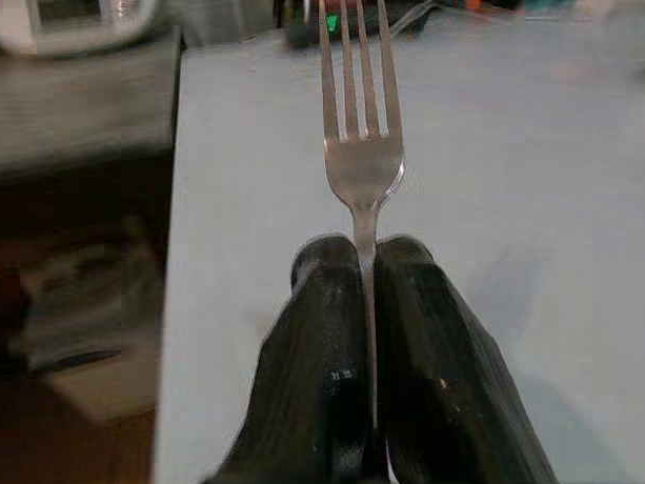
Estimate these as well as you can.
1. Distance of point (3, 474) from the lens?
86.9 cm
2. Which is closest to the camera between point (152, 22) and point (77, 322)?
Point (152, 22)
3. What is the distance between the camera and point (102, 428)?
91.4 cm
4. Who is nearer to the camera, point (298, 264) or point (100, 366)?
Point (298, 264)
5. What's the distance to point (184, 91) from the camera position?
53.1 cm
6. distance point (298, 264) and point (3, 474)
110.3 cm
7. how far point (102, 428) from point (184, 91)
76.2 cm
